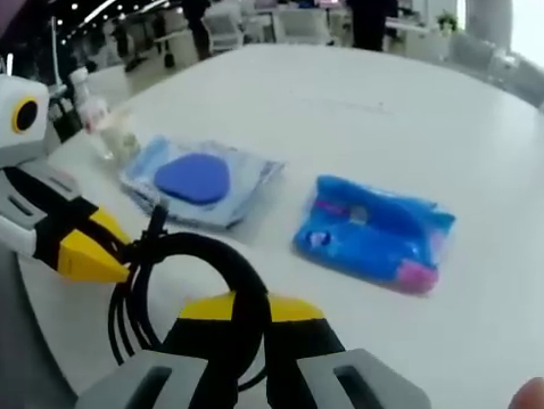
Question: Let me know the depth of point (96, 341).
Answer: Approximately 15.0 cm.

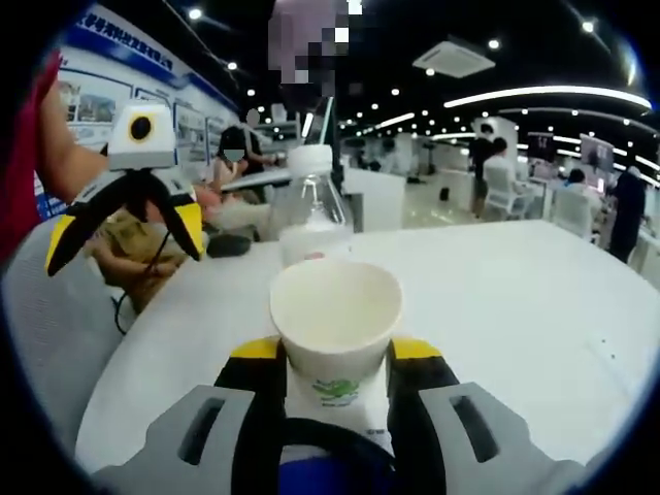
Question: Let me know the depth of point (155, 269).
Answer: Approximately 62.4 cm.

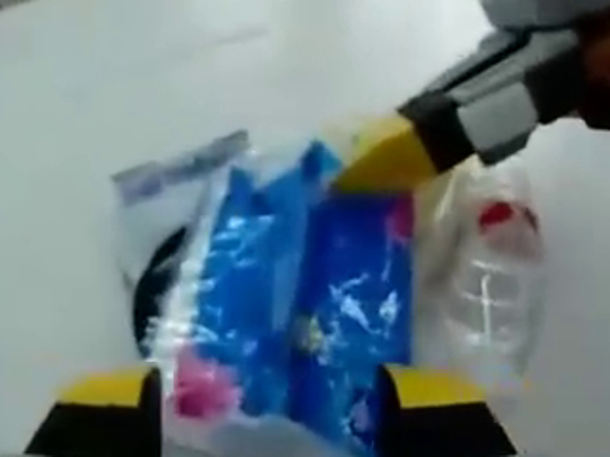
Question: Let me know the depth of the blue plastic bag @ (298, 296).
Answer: Approximately 15.1 cm.

